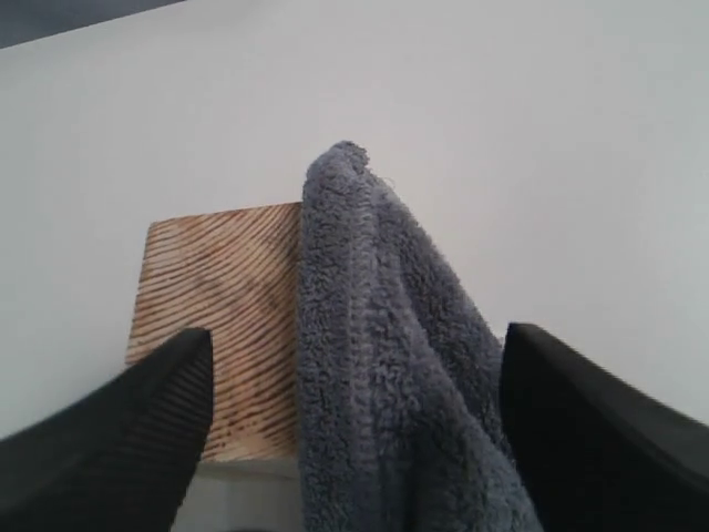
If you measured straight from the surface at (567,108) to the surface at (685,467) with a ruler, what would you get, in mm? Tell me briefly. 241 mm
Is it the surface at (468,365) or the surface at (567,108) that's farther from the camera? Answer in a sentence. The surface at (567,108), it's more distant.
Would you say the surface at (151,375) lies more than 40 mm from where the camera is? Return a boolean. True
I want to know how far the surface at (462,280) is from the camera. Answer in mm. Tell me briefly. 248 mm, roughly.
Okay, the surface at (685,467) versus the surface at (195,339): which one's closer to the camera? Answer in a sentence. The surface at (685,467) is nearer the lens.
